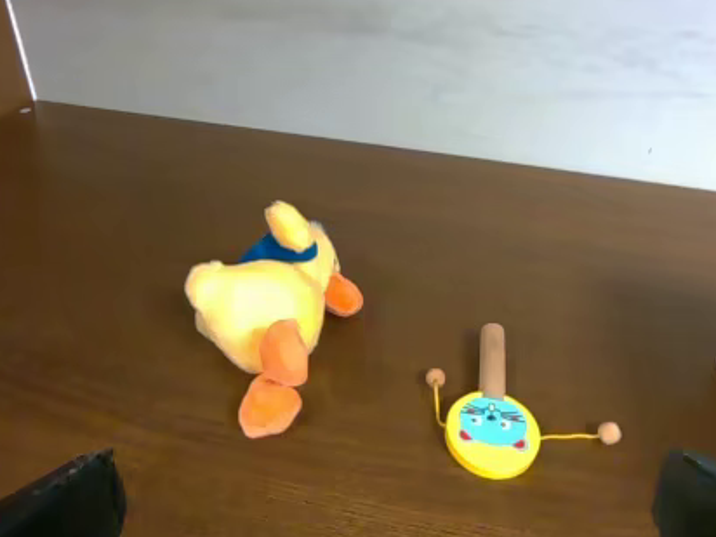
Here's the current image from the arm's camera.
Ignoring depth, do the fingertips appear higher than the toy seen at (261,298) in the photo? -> No
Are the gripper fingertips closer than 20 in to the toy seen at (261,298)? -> Yes
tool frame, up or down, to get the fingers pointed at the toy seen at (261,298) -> Down
